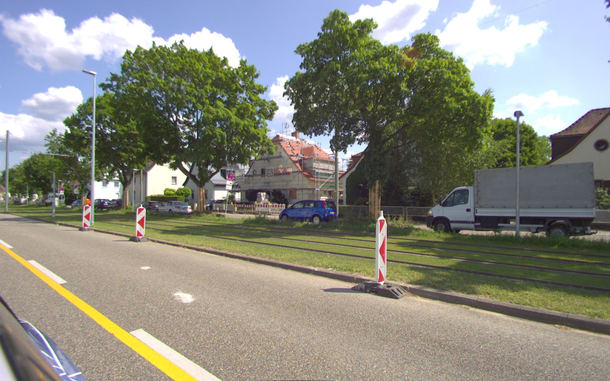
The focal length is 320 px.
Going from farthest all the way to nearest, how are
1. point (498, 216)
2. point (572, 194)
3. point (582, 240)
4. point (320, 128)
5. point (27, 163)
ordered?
point (27, 163), point (320, 128), point (498, 216), point (572, 194), point (582, 240)

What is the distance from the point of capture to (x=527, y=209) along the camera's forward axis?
39.6ft

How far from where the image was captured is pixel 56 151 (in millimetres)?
44784

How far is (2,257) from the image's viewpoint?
797 centimetres

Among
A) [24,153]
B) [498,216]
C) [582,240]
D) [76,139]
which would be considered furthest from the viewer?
[24,153]

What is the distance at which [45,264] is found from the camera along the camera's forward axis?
6.85 m

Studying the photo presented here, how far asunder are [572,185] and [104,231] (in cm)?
1896

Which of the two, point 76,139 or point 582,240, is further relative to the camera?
point 76,139

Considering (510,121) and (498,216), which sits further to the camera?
(510,121)

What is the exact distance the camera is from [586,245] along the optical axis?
9650 millimetres

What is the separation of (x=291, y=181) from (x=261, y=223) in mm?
19736

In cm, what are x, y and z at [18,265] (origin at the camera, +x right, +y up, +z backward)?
(-609, -161, -686)

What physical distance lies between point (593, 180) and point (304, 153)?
32261 mm

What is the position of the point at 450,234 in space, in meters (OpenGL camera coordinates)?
(6.22, -1.81, -13.14)

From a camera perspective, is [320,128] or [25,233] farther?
[320,128]

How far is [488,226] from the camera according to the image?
42.3ft

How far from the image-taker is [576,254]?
29.2 ft

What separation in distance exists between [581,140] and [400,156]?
11717mm

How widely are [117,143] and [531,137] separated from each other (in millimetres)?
49454

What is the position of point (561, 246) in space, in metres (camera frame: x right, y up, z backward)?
(8.22, -1.76, -9.97)

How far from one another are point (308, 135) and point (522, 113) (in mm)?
11067

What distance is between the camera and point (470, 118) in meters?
13.5

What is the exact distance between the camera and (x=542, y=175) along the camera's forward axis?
1183cm
